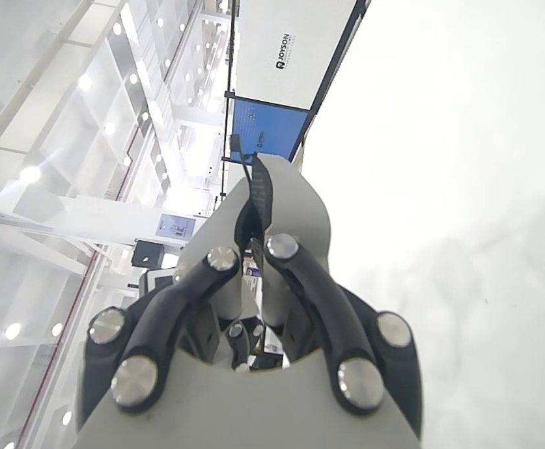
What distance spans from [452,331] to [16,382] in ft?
19.61

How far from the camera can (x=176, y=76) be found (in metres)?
5.55

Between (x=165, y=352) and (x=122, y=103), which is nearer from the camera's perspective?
(x=165, y=352)

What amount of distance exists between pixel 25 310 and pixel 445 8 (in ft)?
18.37

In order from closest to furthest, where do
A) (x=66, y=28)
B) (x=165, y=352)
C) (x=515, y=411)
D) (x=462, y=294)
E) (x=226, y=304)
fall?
1. (x=165, y=352)
2. (x=226, y=304)
3. (x=515, y=411)
4. (x=462, y=294)
5. (x=66, y=28)

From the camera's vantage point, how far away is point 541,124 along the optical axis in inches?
5.76

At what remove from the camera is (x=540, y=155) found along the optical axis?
0.15m

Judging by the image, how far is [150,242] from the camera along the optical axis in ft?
16.10

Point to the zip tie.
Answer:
[237, 139]

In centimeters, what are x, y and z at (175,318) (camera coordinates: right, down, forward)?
(-2.5, 2.3, 7.8)

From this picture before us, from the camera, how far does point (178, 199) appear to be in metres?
6.01

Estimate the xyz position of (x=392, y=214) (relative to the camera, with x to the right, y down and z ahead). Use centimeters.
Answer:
(11.2, -1.2, 27.6)

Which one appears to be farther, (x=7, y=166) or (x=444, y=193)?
(x=7, y=166)

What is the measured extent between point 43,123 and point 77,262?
8.586ft

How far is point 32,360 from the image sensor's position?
4498 millimetres

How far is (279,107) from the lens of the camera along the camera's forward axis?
3.18 metres

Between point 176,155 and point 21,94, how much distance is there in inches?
112.62

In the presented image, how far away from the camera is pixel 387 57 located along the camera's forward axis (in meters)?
0.33
